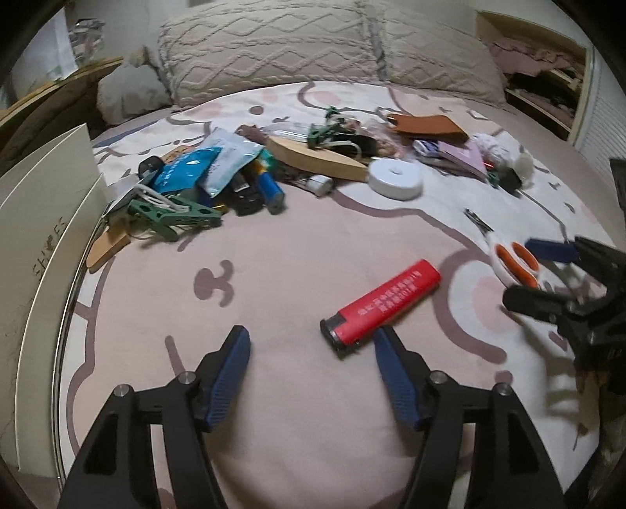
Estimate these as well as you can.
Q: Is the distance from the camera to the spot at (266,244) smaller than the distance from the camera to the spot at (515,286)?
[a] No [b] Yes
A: a
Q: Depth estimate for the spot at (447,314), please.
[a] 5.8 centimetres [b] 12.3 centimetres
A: b
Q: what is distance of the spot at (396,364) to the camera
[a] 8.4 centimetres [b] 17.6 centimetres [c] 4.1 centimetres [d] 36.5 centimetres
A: a
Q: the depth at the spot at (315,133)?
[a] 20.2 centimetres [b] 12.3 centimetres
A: a
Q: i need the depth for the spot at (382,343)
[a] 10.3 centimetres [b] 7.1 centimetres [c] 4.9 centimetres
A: a
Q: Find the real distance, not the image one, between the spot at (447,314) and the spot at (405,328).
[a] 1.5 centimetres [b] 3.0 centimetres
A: b
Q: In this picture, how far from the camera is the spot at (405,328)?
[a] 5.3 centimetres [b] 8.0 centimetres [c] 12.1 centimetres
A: c
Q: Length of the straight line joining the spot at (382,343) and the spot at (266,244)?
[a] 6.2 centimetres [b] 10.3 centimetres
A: b
